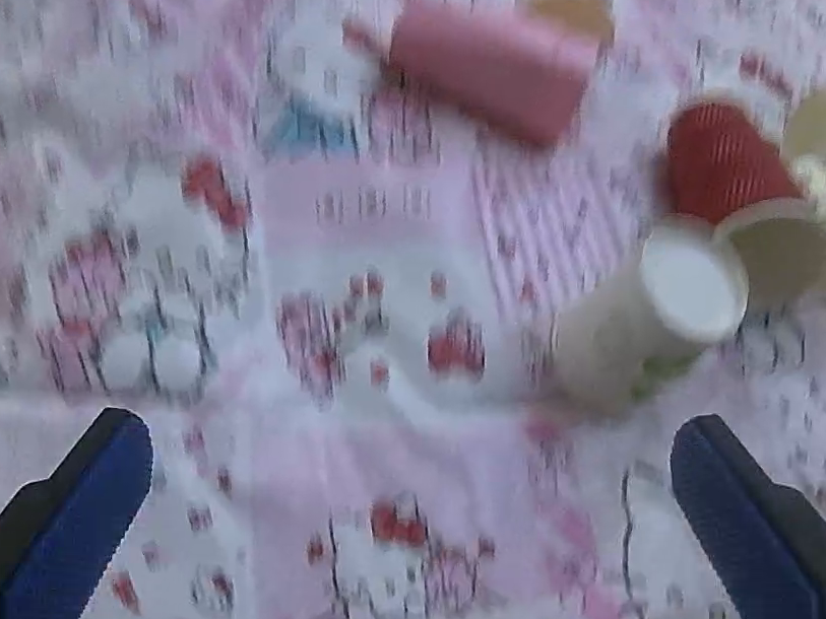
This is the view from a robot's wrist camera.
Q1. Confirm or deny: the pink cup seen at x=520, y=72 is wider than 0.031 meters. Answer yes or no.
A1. yes

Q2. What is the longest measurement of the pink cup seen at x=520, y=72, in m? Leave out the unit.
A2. 0.117

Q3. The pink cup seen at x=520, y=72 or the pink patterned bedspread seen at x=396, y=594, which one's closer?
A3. pink patterned bedspread

